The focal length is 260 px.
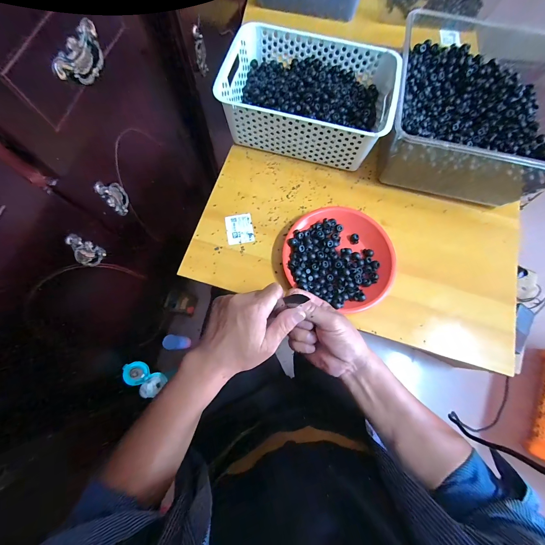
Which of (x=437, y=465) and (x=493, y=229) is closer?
(x=437, y=465)

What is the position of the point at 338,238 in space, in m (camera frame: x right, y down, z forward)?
(0.122, -0.063, 0.479)

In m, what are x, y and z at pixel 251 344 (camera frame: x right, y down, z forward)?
(-0.024, 0.081, 0.290)

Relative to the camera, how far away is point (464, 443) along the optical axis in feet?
1.04

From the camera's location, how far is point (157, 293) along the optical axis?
2.520ft

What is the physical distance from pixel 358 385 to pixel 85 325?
1.837ft

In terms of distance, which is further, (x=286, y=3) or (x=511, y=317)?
(x=286, y=3)

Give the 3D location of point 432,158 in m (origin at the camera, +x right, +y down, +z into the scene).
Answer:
(0.275, -0.197, 0.444)

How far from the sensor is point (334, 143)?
46.8 centimetres

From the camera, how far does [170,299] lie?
82.2cm

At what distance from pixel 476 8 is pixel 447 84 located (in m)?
0.38

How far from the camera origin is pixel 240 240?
0.49 metres

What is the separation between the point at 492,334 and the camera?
17.53 inches

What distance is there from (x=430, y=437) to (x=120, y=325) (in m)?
0.67

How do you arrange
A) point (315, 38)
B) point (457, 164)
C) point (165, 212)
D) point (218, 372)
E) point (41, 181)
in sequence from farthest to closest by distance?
point (165, 212)
point (315, 38)
point (457, 164)
point (41, 181)
point (218, 372)

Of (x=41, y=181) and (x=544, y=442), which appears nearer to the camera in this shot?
(x=41, y=181)

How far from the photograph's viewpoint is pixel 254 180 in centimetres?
52.4

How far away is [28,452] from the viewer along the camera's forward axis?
0.41 m

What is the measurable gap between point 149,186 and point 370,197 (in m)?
0.51

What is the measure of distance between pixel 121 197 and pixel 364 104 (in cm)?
51.8

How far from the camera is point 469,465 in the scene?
303 mm

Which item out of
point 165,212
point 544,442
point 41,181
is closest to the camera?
point 41,181

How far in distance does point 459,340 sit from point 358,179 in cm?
35.4
